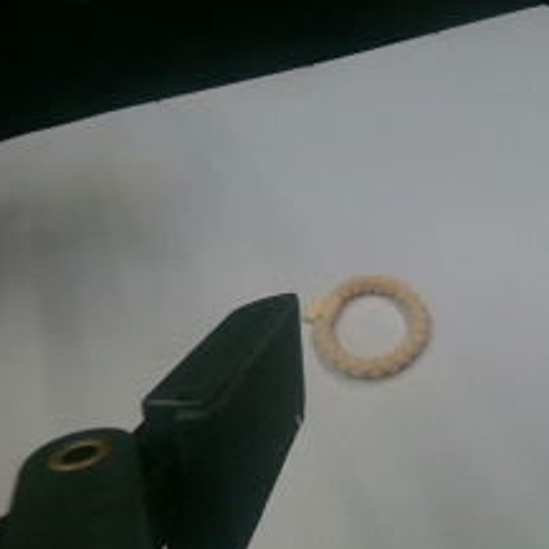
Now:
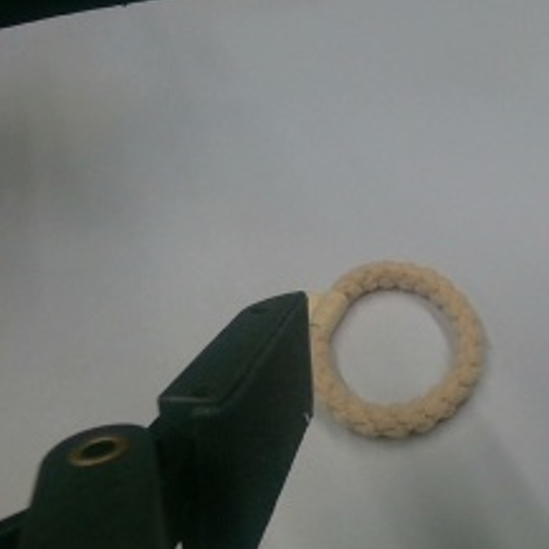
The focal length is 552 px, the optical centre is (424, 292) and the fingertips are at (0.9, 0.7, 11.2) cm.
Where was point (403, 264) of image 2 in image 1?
[378, 277]
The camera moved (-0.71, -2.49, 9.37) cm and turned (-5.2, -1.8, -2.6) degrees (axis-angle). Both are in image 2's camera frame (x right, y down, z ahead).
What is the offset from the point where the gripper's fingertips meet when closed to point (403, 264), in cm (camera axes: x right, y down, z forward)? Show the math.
Same point in image 1: (378, 277)
Lens distortion: small
Without the rotation = (378, 277) rotated by (5.2, 1.8, 2.6) degrees = (397, 225)
Disparity in y = 225 - 264 = -39 px
Pixels from centre = 225 - 292 = -67 px
Depth = (focal length * move down - pixels from centre * move ahead) / disparity = (552 * (-2.49) - (-67) * 9.37) / (-39) = (-1374.48 - (-627.79)) / (-39) = -746.69 / (-39) = 19.1 cm
Right of the camera = (x - centre x) * depth / focal length = (403 - 424) * 19.1 / 552 = -0.7 cm
Down from the camera = (y - centre y) * depth / focal length = (264 - 292) * 19.1 / 552 = -1.0 cm
From the fingertips = (right, down, depth) - fingertips = (-0.7, -1.0, 19.1) - (0.9, 0.7, 11.2) = (-1.6, -1.7, 7.9) cm
Between the fingers? no
